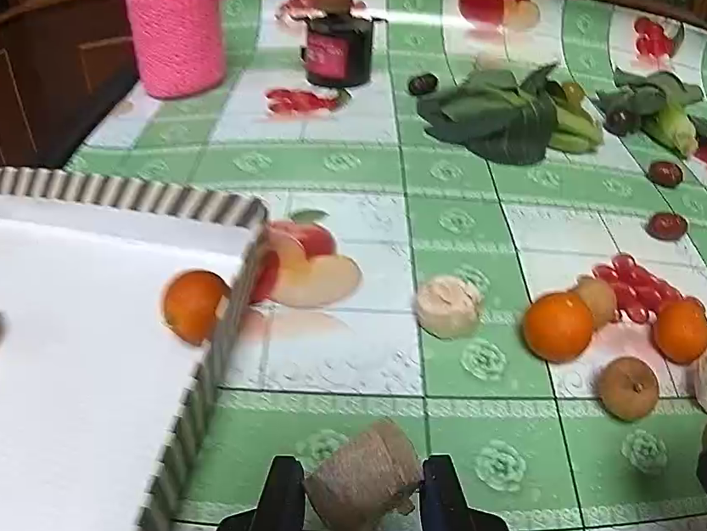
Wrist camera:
Viewing this photo the right way up, on which side of the tan cylindrical chunk does the pink knitted jar located at (176, 17) appear: right or left?
Options: right | left

left

Mirror the photo across its vertical centre line. From the pink knitted jar located at (176, 17), which way is the tan cylindrical chunk now, right or left?
Options: left | right

left

If this photo were flipped upside down, would the tan cylindrical chunk appear below the dark jar located at (339, 47)?
Options: yes | no

no

